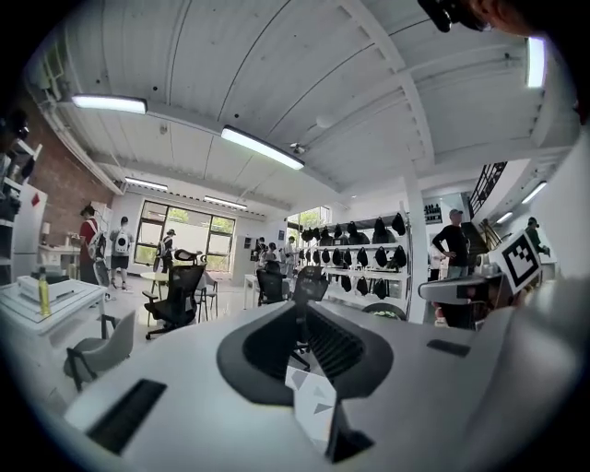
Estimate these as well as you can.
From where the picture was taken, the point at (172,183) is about 9.4 ft away.
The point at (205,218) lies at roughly 13.5 ft from the camera.
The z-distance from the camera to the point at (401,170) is 6.5 ft.
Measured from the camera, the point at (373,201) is 21.4 ft away.
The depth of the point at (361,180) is 8.6 ft.
